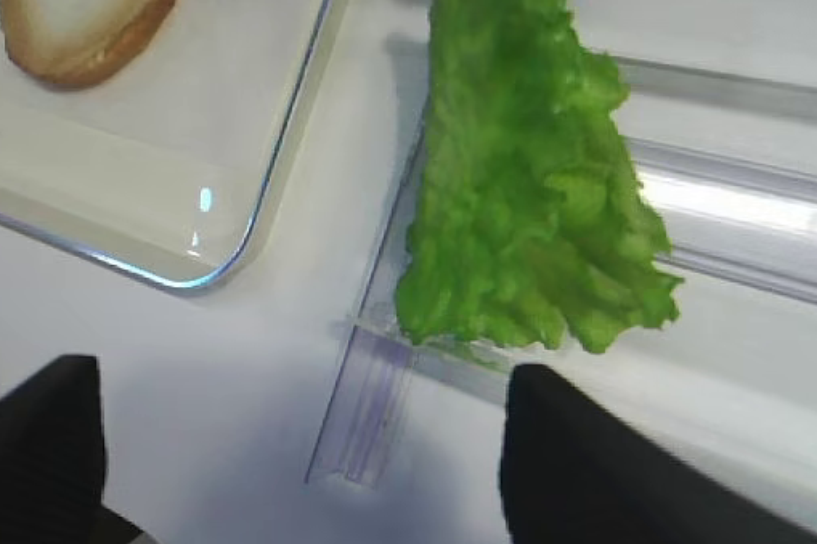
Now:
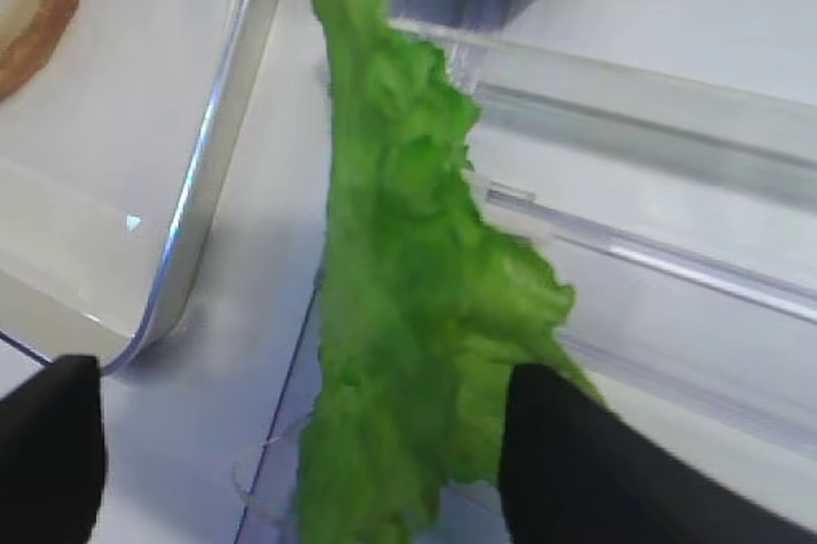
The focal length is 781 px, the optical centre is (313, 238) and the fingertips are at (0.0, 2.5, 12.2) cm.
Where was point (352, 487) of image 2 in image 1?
[466, 271]
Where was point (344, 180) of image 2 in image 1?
[453, 66]
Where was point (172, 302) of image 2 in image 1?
[262, 230]
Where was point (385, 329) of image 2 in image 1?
[496, 146]
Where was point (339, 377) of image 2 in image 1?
[449, 208]
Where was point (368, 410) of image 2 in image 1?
[481, 211]
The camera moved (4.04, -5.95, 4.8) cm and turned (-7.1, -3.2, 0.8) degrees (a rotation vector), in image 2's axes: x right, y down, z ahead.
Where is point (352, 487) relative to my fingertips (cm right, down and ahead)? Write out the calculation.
Match in image 1: (466, 271)
Lens distortion: small
Without the rotation = (466, 271) rotated by (7.1, 3.2, -0.8) degrees = (512, 171)
Disparity in y = 171 - 487 = -316 px
Pixels from centre = 171 - 238 = -67 px
Depth = (focal length · move down - pixels from centre · move ahead) / disparity = (781 · (-5.95) - (-67) · 4.8) / (-316) = (-4646.95 - (-321.6)) / (-316) = -4325.35 / (-316) = 13.7 cm
Right of the camera = (x - centre x) · depth / focal length = (352 - 313) · 13.7 / 781 = 0.7 cm
Down from the camera = (y - centre y) · depth / focal length = (487 - 238) · 13.7 / 781 = 4.4 cm
Offset = (right, down, depth) - fingertips = (0.7, 4.4, 13.7) - (0.0, 2.5, 12.2) = (0.7, 1.9, 1.5) cm
Between the fingers? no
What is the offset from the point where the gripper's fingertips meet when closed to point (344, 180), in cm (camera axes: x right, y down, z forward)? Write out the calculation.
Match in image 1: (453, 66)
Lens distortion: small
Without the rotation = (453, 66) rotated by (7.1, 3.2, -0.8) degrees = (501, -44)
Disparity in y = -44 - 180 = -224 px
Pixels from centre = -44 - 238 = -282 px
Depth = (focal length · move down - pixels from centre · move ahead) / disparity = (781 · (-5.95) - (-282) · 4.8) / (-224) = (-4646.95 - (-1353.6)) / (-224) = -3293.35 / (-224) = 14.7 cm
Right of the camera = (x - centre x) · depth / focal length = (344 - 313) · 14.7 / 781 = 0.6 cm
Down from the camera = (y - centre y) · depth / focal length = (180 - 238) · 14.7 / 781 = -1.1 cm
Offset = (right, down, depth) - fingertips = (0.6, -1.1, 14.7) - (0.0, 2.5, 12.2) = (0.6, -3.6, 2.5) cm
Between the fingers? no
